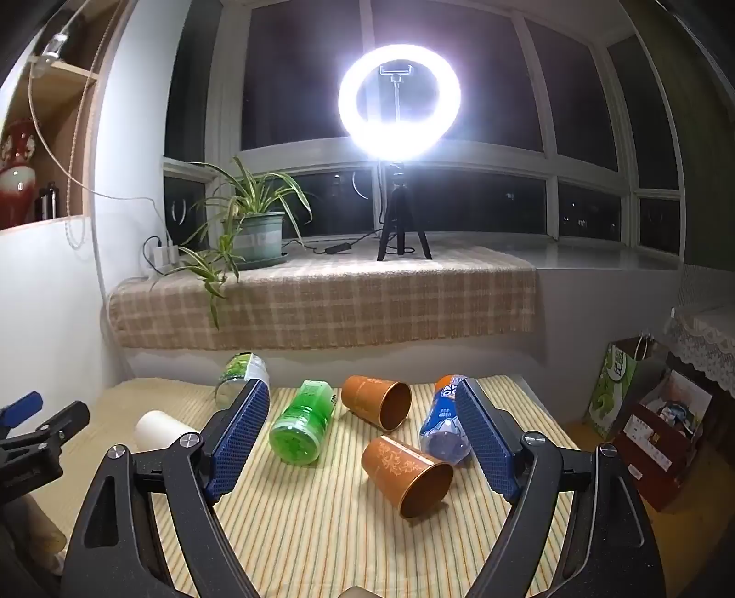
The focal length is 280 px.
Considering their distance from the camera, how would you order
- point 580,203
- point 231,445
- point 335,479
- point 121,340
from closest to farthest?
point 231,445, point 335,479, point 121,340, point 580,203

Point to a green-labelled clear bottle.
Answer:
(239, 375)

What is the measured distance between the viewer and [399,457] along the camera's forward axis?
0.250 m

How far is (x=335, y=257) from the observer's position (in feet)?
2.082

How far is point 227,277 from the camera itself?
1.592ft

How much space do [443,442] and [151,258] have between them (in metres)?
0.836

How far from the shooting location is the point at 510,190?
3.827 ft

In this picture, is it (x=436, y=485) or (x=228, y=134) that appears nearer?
(x=436, y=485)

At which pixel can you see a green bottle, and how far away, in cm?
[303, 426], 30.5 cm

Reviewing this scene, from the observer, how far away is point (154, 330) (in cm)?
49.4

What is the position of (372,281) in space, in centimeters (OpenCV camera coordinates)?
(1.7, -4.0, 46.9)

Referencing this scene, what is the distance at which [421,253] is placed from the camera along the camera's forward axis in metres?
0.614

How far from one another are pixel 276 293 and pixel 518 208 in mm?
1264

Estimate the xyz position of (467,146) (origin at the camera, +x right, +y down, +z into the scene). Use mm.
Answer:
(492, -737, 1095)

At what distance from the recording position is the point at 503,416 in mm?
85

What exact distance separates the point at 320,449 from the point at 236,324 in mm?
282

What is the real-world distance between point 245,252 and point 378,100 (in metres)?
0.446

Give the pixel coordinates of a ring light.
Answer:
(398, 97)

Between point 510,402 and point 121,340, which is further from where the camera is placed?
point 121,340

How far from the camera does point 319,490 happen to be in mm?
274

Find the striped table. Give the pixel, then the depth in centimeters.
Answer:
(322, 529), 22.1 centimeters

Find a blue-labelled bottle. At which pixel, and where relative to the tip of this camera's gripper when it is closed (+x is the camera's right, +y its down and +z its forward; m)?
(446, 423), offset (0.094, 0.096, 0.159)
